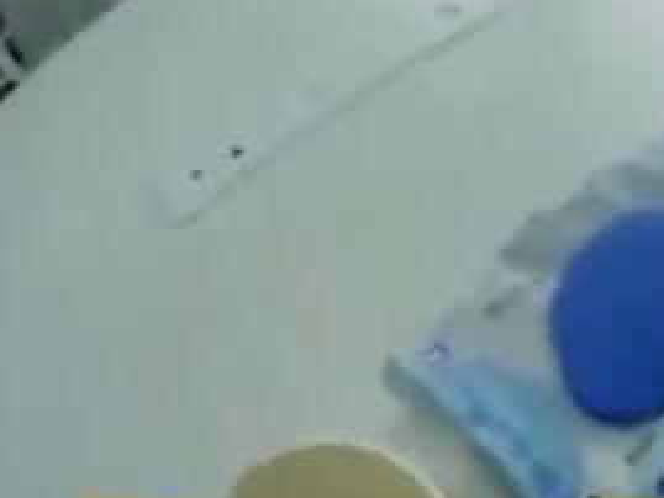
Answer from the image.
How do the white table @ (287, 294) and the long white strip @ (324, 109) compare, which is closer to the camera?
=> The white table.
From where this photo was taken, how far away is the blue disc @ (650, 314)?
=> Approx. 185 millimeters.
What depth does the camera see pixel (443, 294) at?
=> Approx. 240 millimeters.
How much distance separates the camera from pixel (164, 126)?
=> Approx. 424 millimeters.
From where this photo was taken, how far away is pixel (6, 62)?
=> Approx. 1938 millimeters.
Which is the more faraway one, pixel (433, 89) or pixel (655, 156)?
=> Pixel (433, 89).
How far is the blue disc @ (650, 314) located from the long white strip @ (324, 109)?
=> Approx. 250 millimeters.
